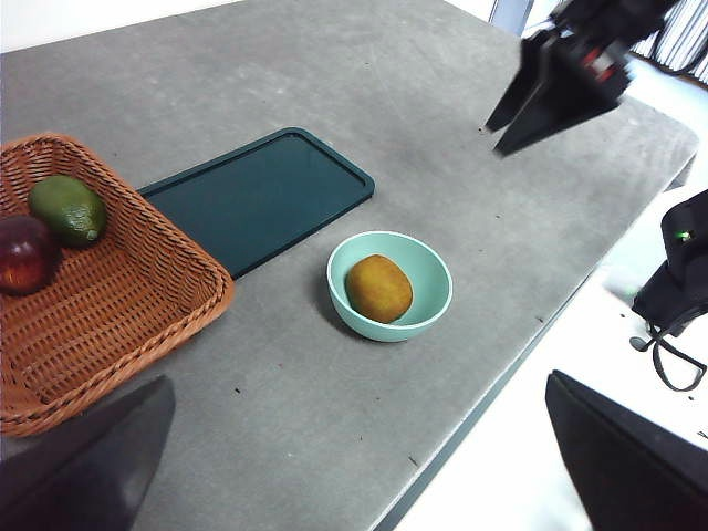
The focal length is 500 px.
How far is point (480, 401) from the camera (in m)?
0.462
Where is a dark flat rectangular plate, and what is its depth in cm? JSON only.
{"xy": [260, 196], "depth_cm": 59.0}
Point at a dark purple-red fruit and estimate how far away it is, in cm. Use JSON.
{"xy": [24, 252], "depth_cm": 41.5}
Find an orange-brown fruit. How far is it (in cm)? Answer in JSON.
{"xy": [378, 288], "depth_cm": 47.5}
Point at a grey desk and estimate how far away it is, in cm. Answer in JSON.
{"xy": [332, 77], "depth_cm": 80.7}
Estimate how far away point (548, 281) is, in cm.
58.0
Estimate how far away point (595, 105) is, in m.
0.410
